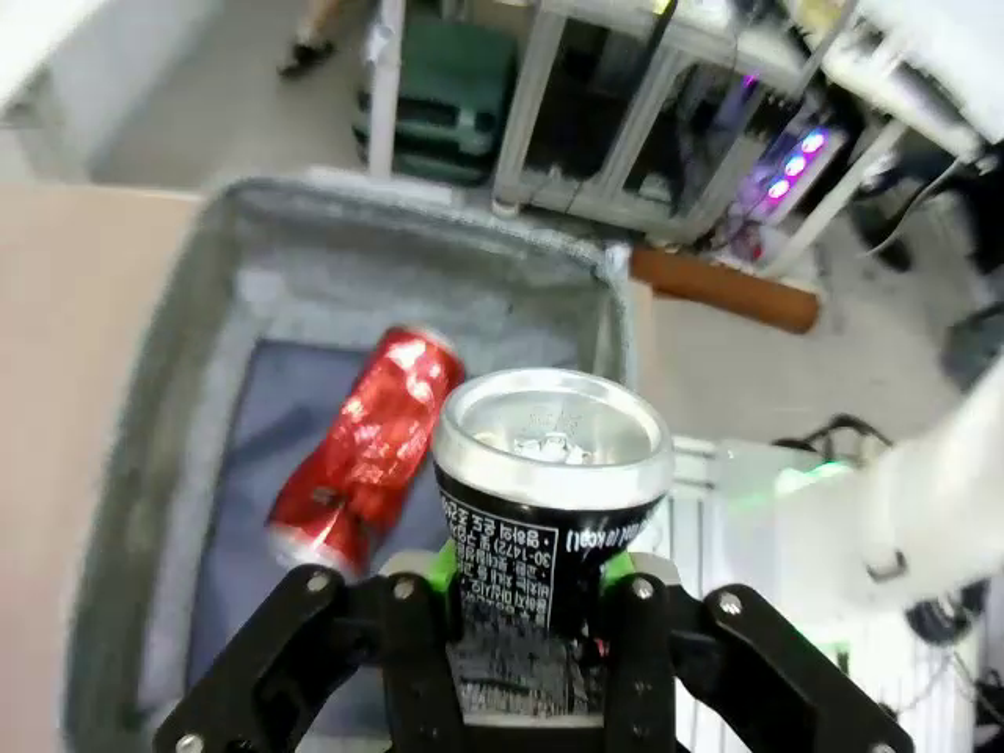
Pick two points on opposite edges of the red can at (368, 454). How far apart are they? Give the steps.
Real span ≈ 4.7 cm
Endpoints: (329, 430), (413, 482)
Span in the image = √((413 - 329)² + (482 - 430)²) = 99 px
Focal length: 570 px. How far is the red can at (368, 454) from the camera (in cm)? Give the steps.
Distance from the camera = focal length × real span / span in the image = 570 × 4.7 / 99 = 27.1 cm
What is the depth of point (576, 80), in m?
1.459
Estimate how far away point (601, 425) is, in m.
0.118
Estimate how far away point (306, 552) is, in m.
0.229
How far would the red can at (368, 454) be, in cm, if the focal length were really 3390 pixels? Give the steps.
Distance from the camera = focal length × real span / span in the image = 3390 × 4.7 / 99 = 160.9 cm
